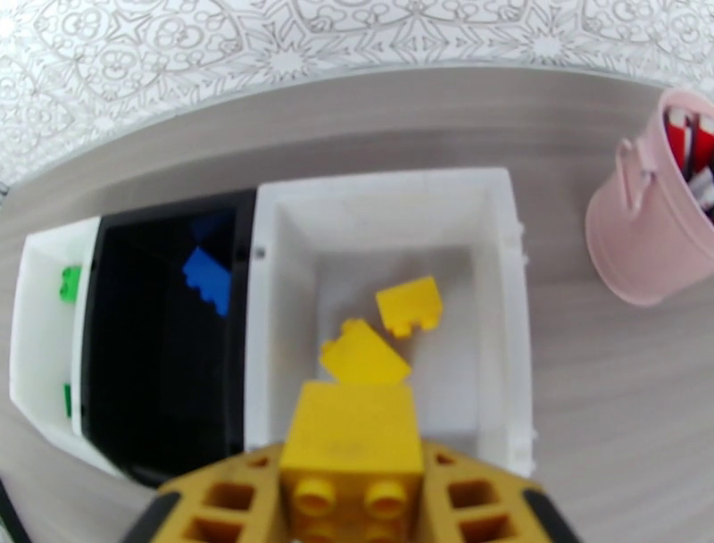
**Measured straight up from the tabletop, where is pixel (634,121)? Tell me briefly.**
Relative to the tabletop, the height of pixel (634,121) is 0.0 centimeters.

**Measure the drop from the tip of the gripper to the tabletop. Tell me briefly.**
To bring its tips level with the tabletop, the hand must descend 12.8 centimeters.

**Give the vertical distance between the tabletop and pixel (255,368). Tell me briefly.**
Measured up from the tabletop, pixel (255,368) is at 7.7 centimeters.

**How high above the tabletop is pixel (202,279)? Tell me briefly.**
Pixel (202,279) is 3.5 centimeters above the tabletop.

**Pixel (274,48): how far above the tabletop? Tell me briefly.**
Measured up from the tabletop, pixel (274,48) is at 2.4 centimeters.

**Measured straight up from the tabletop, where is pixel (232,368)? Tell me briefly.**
Measured up from the tabletop, pixel (232,368) is at 7.7 centimeters.

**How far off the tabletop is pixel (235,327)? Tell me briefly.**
Measured up from the tabletop, pixel (235,327) is at 7.7 centimeters.

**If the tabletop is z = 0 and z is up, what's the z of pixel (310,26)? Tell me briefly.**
Pixel (310,26) is 4.0 centimeters above the tabletop.

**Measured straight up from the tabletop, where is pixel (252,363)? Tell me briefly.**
Measured up from the tabletop, pixel (252,363) is at 7.7 centimeters.

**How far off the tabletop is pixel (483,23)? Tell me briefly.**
Measured up from the tabletop, pixel (483,23) is at 2.8 centimeters.

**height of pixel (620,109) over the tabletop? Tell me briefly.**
Measured up from the tabletop, pixel (620,109) is at 0.0 centimeters.

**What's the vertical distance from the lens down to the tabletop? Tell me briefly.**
The camera is 22.6 centimeters above the tabletop.

